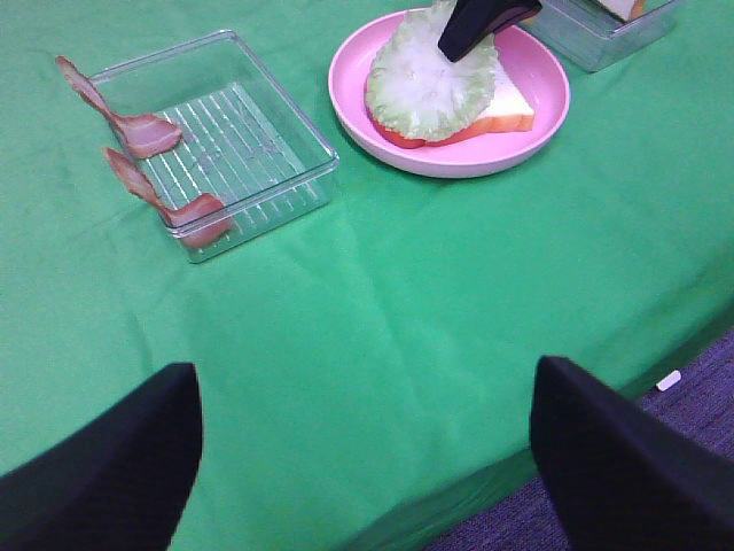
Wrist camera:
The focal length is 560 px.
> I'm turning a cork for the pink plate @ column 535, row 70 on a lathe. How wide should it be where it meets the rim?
7.9 inches.
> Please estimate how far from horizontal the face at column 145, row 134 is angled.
12°.
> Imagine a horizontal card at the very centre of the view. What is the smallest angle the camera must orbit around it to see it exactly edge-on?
57°.
